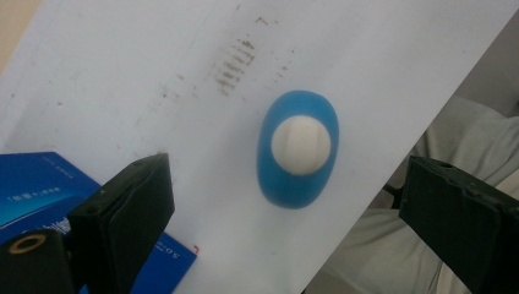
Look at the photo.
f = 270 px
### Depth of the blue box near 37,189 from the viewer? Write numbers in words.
twenty-eight centimetres

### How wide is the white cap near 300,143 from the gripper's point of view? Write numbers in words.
three centimetres

